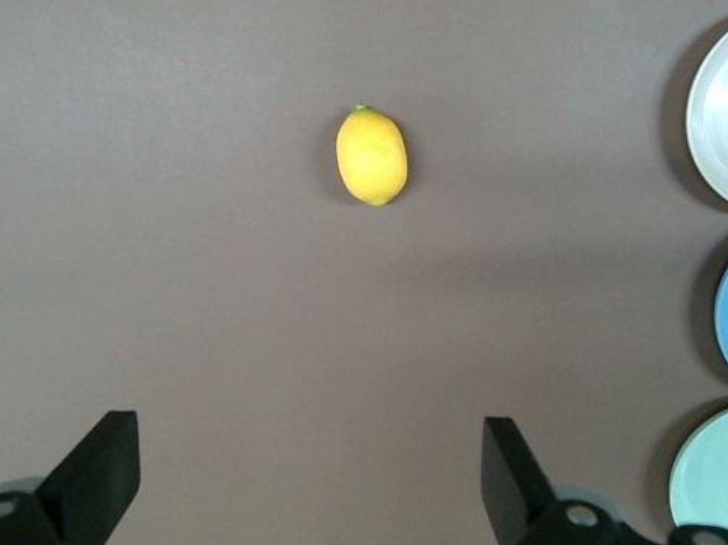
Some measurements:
Gripper needs to go left or right to reach the lemon?
=> Right, no doubt.
The lemon — how far ahead of the fingertips along the approach axis in centimetres?
=> Around 35.5cm forward.
What is the vertical displacement of the lemon from the gripper axis in the gripper's frame in centimetres?
=> Jog 9.3cm up.
